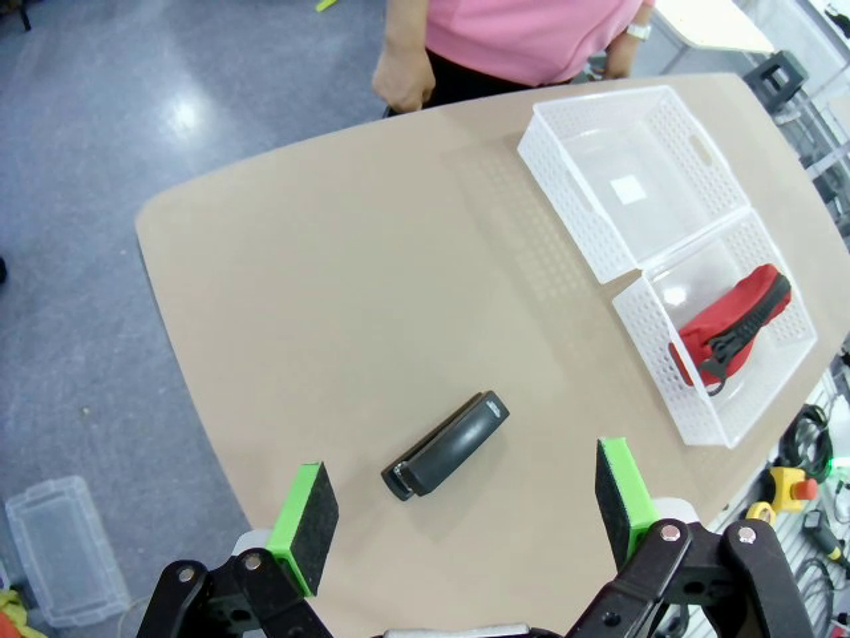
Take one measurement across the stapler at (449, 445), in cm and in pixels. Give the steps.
Real size: about 12.1 cm
Edges: (393, 492), (502, 403)
Apparent size = sqrt((502 - 393)^2 + (492 - 403)^2) = 141 px
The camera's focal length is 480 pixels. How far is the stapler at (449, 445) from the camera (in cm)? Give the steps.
Depth = focal length * real size / apparent size = 480 * 12.1 / 141 = 41.2 cm
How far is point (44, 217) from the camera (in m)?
1.208
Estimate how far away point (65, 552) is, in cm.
94.6
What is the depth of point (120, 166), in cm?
133.4
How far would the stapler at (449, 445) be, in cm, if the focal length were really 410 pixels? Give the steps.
Depth = focal length * real size / apparent size = 410 * 12.1 / 141 = 35.2 cm
